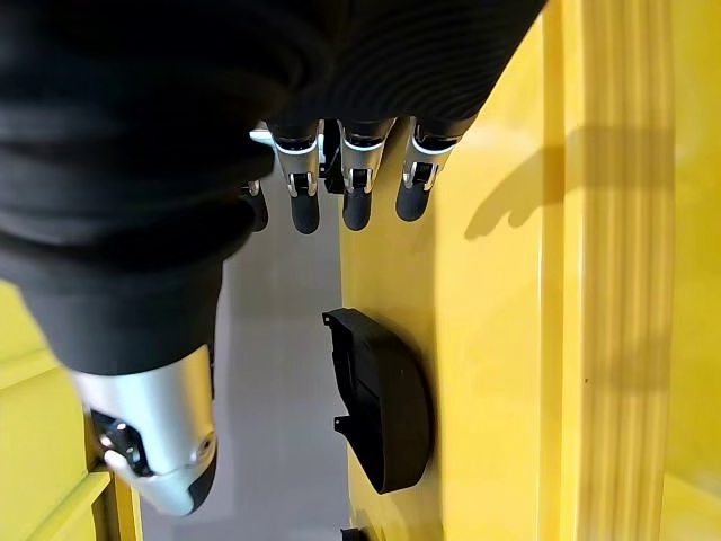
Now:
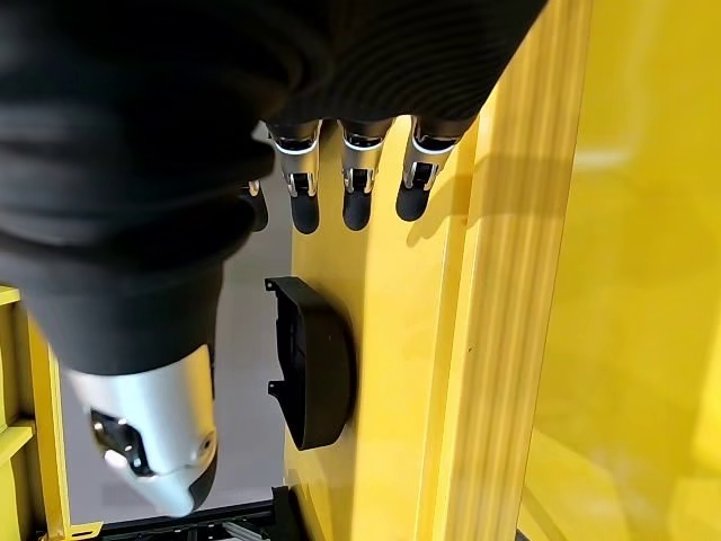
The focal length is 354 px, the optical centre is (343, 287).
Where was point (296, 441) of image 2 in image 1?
[374, 482]
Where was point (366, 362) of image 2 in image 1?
[446, 396]
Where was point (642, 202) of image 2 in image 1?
out of view
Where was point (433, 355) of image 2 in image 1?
[536, 388]
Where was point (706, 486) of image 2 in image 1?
out of view
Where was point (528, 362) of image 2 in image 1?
[656, 390]
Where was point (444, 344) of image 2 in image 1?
[549, 375]
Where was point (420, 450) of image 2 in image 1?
[531, 496]
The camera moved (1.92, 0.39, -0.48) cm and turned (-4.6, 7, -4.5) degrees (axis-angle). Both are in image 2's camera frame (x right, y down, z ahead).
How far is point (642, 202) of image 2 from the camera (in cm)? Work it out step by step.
Match in image 1: out of view, so can't triangulate
Estimated depth ≈ 29.7 cm
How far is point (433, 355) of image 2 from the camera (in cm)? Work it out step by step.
Match in image 1: (536, 388)
Lens distortion: small
Without the rotation = (536, 388) rotated by (4.6, -7, 4.5) degrees = (473, 365)
Shift in x = 473 − 433 = 40 px
Pixels from centre = 473 − 343 = 130 px
Depth = (focal length × move right − pixels from centre × move ahead) / shift = (354 × 1.92 − 130 × (-0.48)) / 40 = (679.68 − (-62.4)) / 40 = 742.08 / 40 = 18.6 cm
